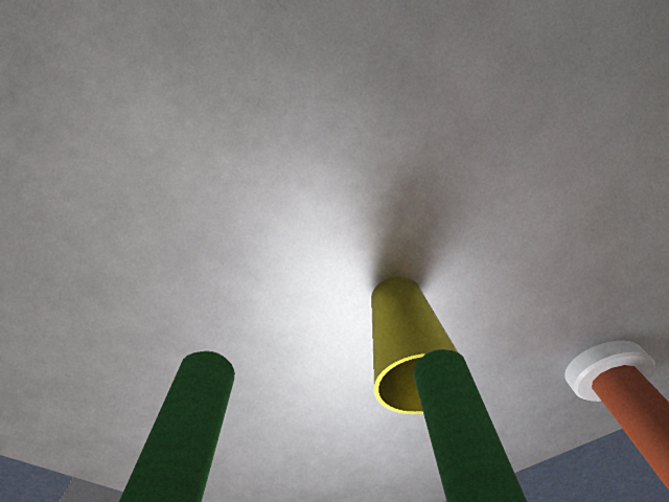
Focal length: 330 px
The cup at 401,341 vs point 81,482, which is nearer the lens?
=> It looks like the cup at 401,341 is nearer.
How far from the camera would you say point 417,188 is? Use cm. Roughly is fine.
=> Its depth is about 27 centimeters.
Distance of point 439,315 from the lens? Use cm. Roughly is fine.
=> Its depth is about 35 centimeters.
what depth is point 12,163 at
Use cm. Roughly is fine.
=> Roughly 25 centimeters.
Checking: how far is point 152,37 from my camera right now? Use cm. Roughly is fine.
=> I'd say 21 centimeters.
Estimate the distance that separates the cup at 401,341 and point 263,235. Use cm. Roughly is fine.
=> Somewhere around 15 centimeters.
